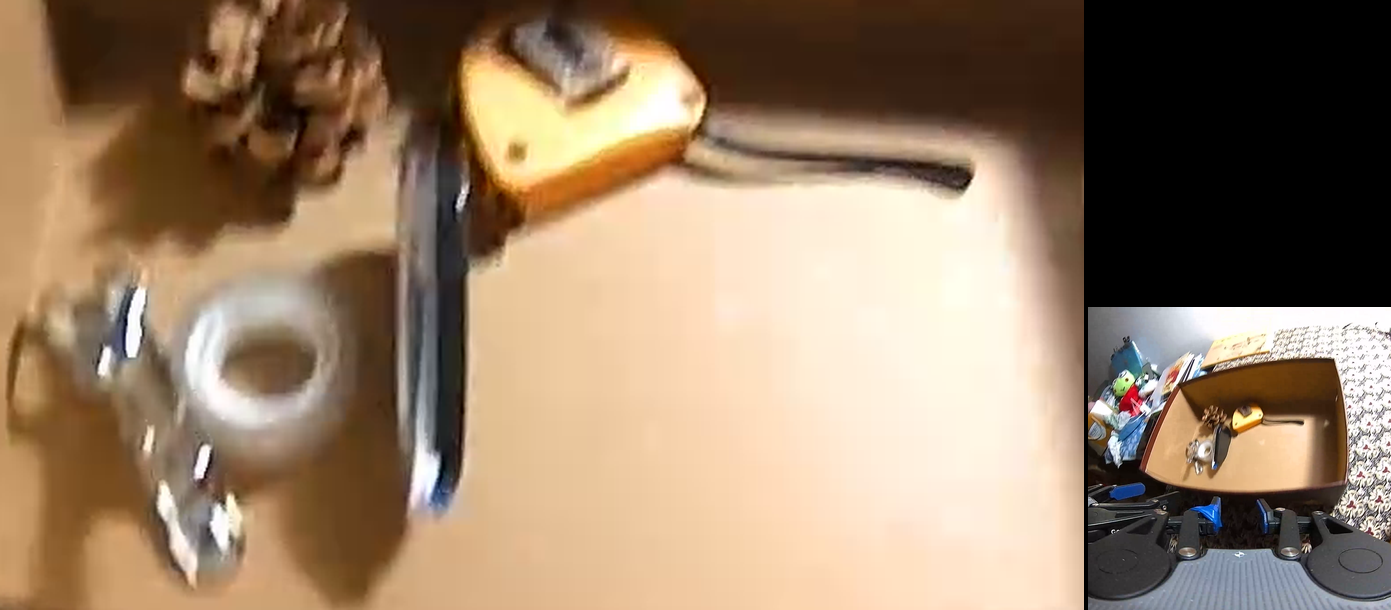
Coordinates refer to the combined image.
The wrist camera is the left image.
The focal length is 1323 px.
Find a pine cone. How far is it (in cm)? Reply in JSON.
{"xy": [286, 82], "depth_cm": 31.8}
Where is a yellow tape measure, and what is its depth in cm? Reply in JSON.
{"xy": [578, 109], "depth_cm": 32.8}
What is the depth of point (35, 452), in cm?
31.0
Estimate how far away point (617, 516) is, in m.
0.300
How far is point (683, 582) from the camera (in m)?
0.293
